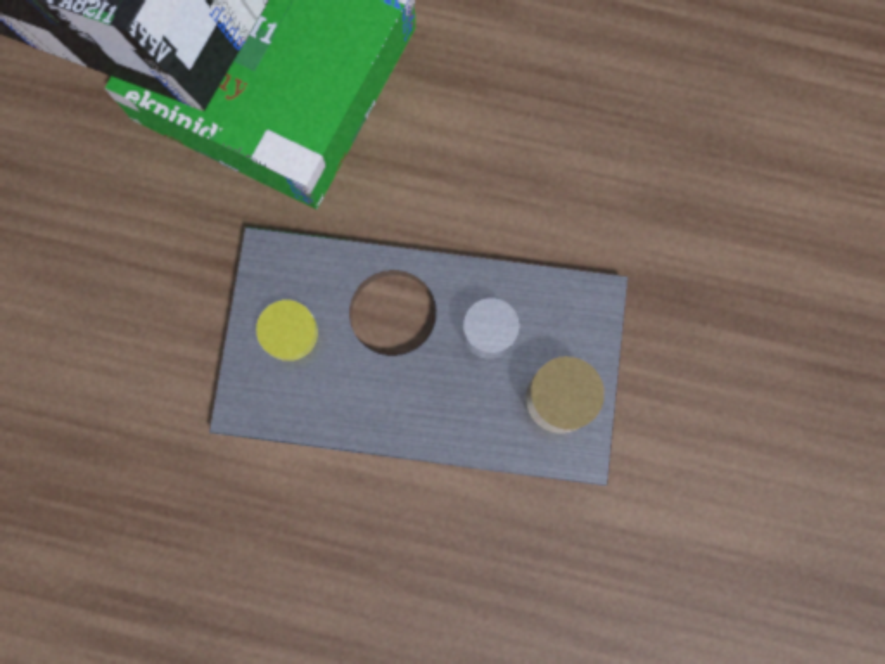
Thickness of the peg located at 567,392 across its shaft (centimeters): 2.4
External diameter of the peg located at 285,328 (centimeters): 2.0
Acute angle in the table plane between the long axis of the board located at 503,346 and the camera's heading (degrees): 83
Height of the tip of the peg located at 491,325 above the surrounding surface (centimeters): 1.5
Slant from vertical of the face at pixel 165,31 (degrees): 17
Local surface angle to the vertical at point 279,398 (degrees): 90
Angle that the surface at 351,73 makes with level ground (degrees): 0
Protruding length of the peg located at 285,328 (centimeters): 0.7
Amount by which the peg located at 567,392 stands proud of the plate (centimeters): 1.9
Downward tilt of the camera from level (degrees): 80
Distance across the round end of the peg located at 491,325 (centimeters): 1.8
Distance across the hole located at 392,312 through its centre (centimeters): 3.1
